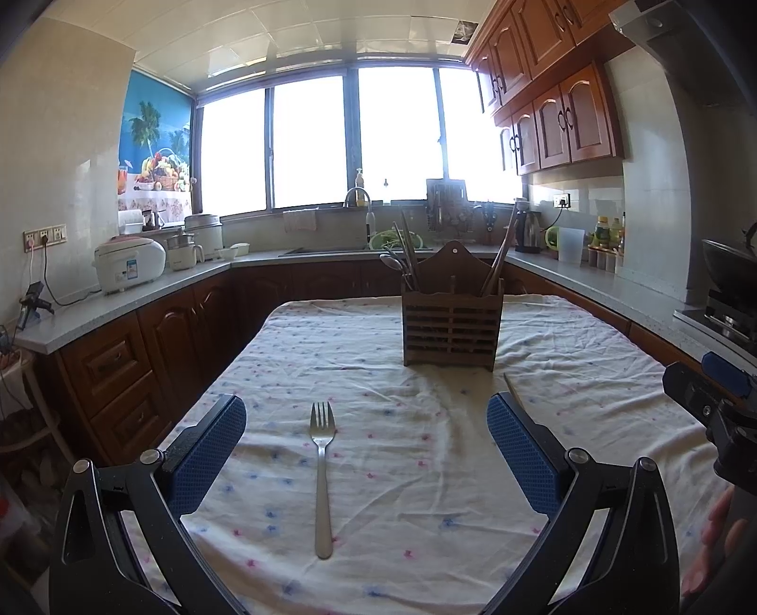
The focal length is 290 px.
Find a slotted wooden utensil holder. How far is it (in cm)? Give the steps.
Location: (448, 327)
Edges: (448, 364), (455, 241)
Span in the image = √((455 - 448)² + (364 - 241)²) = 123 px
Physical span ≈ 19.1 cm
Depth = focal length × physical span / span in the image = 290 × 19.1 / 123 = 45.0 cm
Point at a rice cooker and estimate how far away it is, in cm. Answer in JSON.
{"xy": [124, 261], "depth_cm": 89.3}
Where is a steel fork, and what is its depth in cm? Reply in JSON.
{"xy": [321, 424], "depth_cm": 31.3}
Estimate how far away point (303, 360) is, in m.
0.473
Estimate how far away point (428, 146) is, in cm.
188.1
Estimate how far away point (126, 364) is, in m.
0.725
